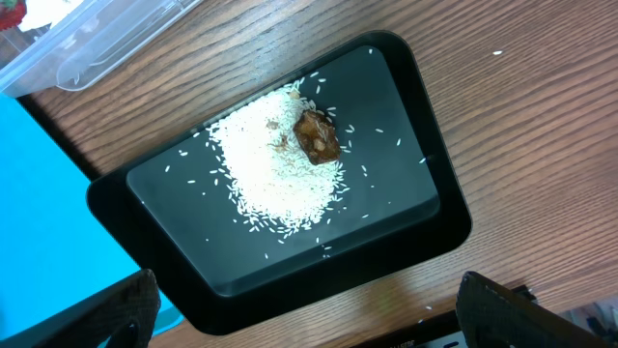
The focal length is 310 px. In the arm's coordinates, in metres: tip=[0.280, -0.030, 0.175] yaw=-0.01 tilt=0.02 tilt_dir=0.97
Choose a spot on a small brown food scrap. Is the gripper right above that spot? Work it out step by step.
Small brown food scrap: at (314, 130)
Going straight down, the gripper lands at: (305, 134)
Error right in the image ~ 0.007 m
Error up in the image ~ 0.003 m
Image right, in the arm's axes = (cos(yaw), sin(yaw)) = (cos(-0.01), sin(-0.01)) = (1.000, -0.010)
Image up, in the arm's axes = (-sin(yaw), cos(yaw)) = (0.010, 1.000)
Move = error right * image right + error up * image up = 0.007 * (1.000, -0.010) + 0.003 * (0.010, 1.000) = (0.007, 0.003) m
Goal = tip + move = (0.280, -0.030) + (0.007, 0.003) = (0.287, -0.027) m
Distance to move = sqrt(0.007**2 + 0.003**2) = 0.008 m
Lined up (within 0.02 m)? 0.008 < 0.02, so yes
